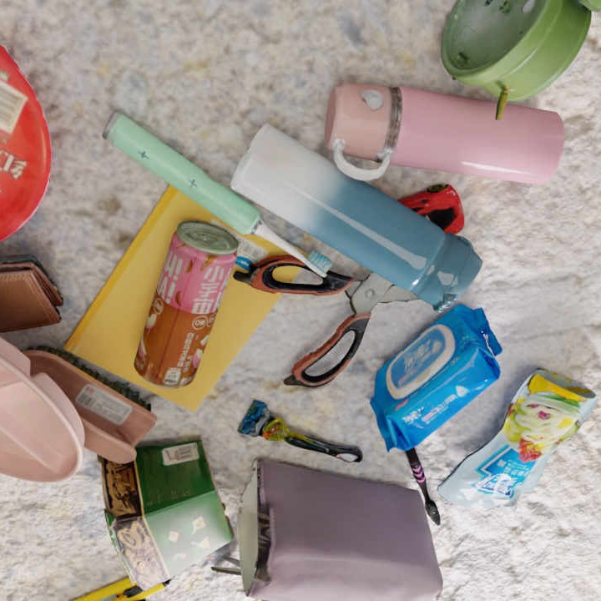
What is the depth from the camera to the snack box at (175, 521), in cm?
77.3
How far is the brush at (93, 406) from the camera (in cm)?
71.7
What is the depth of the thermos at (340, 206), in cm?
65.0
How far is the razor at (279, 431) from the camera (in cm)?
81.4
